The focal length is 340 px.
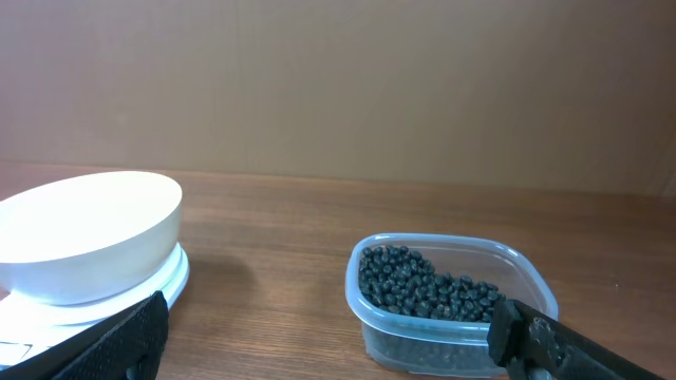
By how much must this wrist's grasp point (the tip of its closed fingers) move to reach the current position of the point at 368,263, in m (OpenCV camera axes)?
(0.030, 0.031, 0.210)

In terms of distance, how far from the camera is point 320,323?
1.081 ft

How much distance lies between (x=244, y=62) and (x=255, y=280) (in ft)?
1.201

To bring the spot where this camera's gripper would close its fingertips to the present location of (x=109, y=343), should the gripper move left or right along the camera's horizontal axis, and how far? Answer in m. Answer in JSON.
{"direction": "left", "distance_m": 0.047}

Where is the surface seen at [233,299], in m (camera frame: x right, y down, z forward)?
(-0.105, 0.115, 0.356)

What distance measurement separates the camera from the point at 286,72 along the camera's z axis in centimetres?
56.5

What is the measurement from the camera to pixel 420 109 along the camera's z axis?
57.0 centimetres

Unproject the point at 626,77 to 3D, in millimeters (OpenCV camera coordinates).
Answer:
(446, -171, 517)

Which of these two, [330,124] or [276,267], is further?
[330,124]

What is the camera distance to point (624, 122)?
54.6 cm

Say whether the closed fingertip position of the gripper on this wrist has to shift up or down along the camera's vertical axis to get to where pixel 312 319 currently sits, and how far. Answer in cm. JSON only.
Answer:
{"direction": "down", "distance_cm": 9.2}

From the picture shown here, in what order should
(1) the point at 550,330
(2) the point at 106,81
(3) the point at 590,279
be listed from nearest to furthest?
(1) the point at 550,330, (3) the point at 590,279, (2) the point at 106,81

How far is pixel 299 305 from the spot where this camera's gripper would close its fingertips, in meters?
0.272

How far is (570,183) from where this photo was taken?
1.965ft

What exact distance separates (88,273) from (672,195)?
0.845m

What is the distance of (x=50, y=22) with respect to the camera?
56.9cm

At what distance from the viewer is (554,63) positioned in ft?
1.703

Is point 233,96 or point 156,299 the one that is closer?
point 156,299

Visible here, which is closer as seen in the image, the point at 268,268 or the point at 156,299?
the point at 156,299

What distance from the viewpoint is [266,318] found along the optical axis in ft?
1.095

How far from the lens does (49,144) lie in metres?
0.668

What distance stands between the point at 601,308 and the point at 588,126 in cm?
33.3

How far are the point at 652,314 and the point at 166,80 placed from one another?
73.5 centimetres

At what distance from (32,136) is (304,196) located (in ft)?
1.849

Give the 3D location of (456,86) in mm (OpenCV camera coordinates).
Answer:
(196, -166, 548)

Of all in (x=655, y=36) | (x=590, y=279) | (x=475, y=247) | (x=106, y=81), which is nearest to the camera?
(x=475, y=247)

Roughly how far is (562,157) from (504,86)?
0.168 metres
